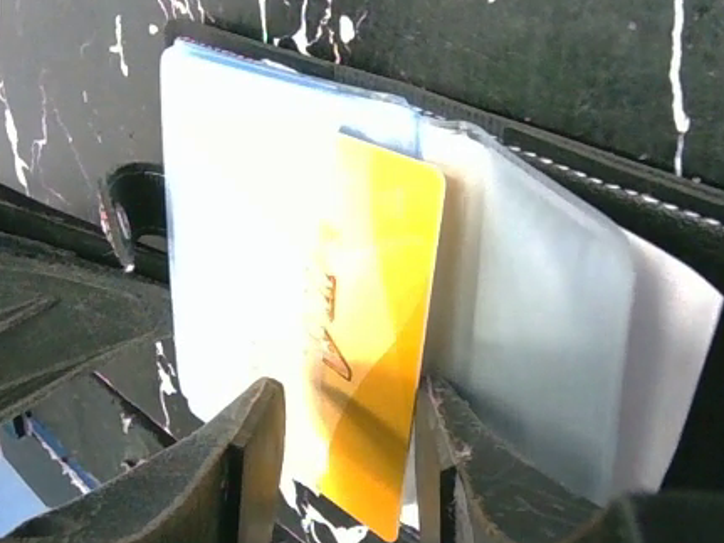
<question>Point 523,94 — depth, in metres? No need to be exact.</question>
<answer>It's 0.12 m away.</answer>
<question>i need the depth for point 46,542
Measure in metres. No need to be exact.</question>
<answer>The depth is 0.07 m.</answer>
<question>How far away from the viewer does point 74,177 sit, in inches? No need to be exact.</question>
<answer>10 in from the camera.</answer>
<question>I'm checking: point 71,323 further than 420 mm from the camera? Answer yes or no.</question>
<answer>no</answer>
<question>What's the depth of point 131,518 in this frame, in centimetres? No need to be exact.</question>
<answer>About 8 cm from the camera.</answer>
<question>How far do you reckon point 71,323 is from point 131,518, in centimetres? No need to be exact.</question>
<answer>I get 12 cm.</answer>
